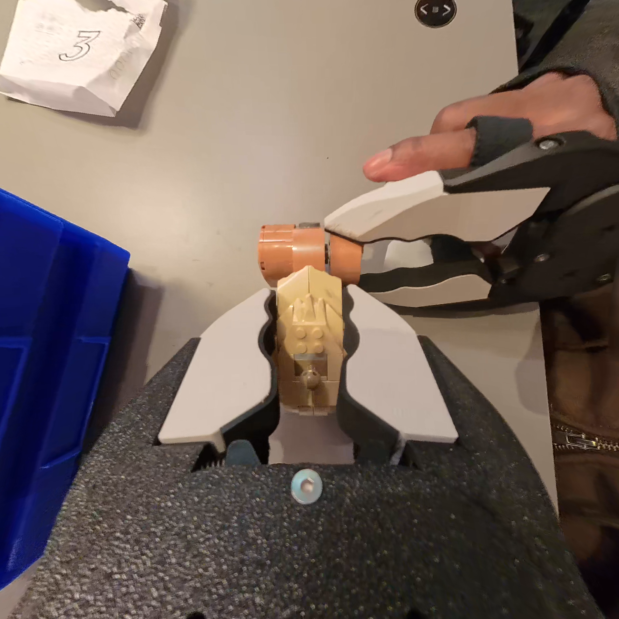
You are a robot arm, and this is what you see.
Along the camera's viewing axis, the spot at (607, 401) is 177 millimetres out.
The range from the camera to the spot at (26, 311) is 128 millimetres.
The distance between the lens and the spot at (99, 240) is 162 millimetres.
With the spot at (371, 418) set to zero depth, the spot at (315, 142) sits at 151 millimetres.
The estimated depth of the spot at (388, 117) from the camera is 216 millimetres.
